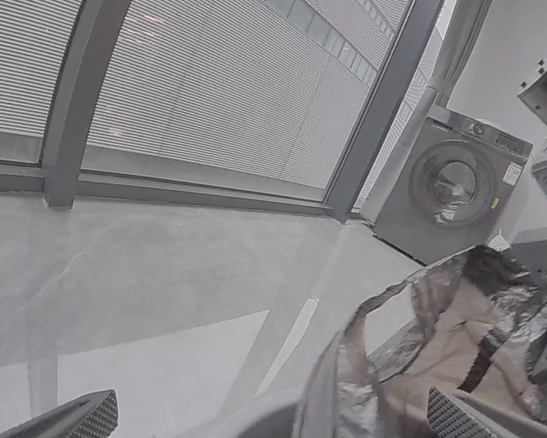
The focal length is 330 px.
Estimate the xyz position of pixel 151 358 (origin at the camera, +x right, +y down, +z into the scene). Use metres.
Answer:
(-0.180, 0.204, 0.442)

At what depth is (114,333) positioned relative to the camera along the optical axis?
1.482 ft

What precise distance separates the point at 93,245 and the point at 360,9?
1427 mm

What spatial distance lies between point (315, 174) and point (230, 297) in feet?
3.73

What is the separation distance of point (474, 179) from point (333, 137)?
0.77m

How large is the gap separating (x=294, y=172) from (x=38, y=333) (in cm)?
132.6

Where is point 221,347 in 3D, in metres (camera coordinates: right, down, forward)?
(-0.088, 0.217, 0.532)

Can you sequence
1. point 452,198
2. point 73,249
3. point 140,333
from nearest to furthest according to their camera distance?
point 140,333
point 73,249
point 452,198

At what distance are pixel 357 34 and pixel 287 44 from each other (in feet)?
1.49

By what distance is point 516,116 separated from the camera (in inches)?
65.47

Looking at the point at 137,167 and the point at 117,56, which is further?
the point at 137,167

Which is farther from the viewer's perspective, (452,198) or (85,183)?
(452,198)

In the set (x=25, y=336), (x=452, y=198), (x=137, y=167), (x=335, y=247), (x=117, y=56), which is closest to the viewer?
(x=25, y=336)

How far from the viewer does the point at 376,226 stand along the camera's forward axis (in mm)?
1823

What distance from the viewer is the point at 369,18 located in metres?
1.38

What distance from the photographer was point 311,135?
4.993 feet

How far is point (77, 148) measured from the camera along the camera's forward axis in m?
0.71

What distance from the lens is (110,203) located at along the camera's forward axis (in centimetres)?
85.6

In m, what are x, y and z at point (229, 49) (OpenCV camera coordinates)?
(-0.142, -0.549, 0.999)

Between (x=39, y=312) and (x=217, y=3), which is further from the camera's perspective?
(x=217, y=3)

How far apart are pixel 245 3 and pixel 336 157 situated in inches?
39.06

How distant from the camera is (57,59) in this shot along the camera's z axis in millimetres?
681

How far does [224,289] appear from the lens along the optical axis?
2.306 feet
